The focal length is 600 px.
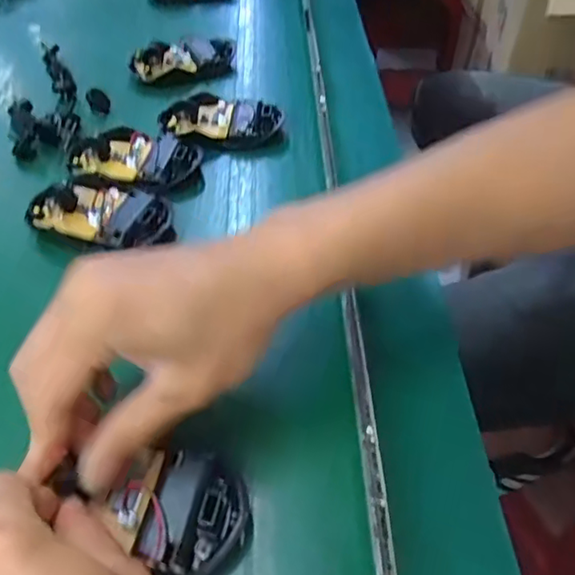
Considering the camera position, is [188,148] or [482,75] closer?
[188,148]

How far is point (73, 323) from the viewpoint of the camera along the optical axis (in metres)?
0.23

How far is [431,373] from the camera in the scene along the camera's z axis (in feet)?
1.02

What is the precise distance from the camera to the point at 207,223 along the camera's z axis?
1.358ft

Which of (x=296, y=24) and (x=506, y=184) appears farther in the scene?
(x=296, y=24)

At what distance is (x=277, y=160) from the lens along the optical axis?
456 mm

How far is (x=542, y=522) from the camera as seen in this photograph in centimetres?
81.6

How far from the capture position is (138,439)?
24.1 cm

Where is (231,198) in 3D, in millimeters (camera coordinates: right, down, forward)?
(-40, -65, 431)

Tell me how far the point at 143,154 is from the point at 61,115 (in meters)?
0.09

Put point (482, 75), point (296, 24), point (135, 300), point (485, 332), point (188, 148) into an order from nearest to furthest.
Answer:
point (135, 300)
point (188, 148)
point (485, 332)
point (296, 24)
point (482, 75)

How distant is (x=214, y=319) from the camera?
232mm

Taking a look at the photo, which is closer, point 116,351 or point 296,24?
point 116,351

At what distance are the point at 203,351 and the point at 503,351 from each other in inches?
13.87

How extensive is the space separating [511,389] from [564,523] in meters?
0.40

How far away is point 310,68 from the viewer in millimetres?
549

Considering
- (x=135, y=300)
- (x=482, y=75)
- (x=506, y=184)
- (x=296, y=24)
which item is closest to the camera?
(x=135, y=300)

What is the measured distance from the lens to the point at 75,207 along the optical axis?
394 millimetres

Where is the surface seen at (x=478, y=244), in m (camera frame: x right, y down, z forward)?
(0.094, -0.021, 0.294)

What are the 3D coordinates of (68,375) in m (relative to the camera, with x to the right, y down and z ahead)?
(-0.083, 0.033, 0.226)

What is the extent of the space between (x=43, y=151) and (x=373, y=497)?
1.177 ft

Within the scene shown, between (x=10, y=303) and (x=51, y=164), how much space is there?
0.24 m

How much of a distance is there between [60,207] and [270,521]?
0.24m
